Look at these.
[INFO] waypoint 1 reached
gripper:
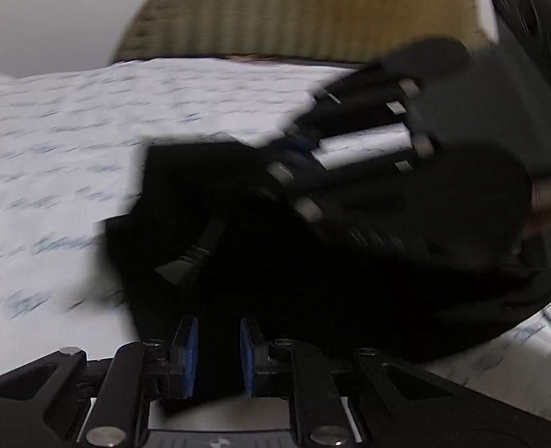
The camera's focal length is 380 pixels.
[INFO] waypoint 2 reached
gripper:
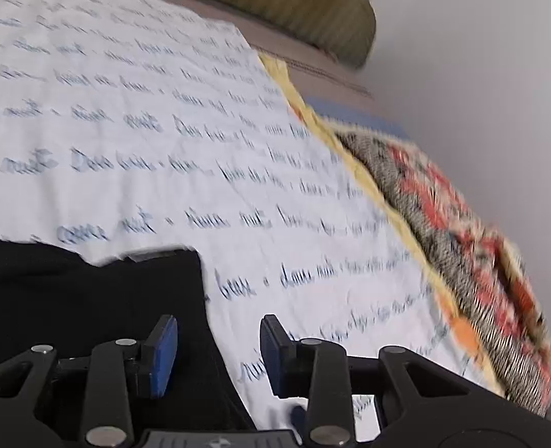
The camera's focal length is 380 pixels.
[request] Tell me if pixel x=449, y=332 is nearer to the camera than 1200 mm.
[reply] yes
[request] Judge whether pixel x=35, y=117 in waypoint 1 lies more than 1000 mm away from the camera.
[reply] no
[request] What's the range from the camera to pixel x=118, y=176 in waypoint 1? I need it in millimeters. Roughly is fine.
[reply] 374
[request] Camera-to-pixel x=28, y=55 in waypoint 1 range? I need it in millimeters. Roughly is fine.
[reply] 878
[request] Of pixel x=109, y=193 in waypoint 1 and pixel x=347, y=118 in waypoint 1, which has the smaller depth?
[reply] pixel x=347, y=118 in waypoint 1
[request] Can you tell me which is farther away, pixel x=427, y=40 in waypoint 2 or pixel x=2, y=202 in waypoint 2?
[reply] pixel x=427, y=40 in waypoint 2
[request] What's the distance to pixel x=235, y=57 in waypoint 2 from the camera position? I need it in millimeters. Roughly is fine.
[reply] 717
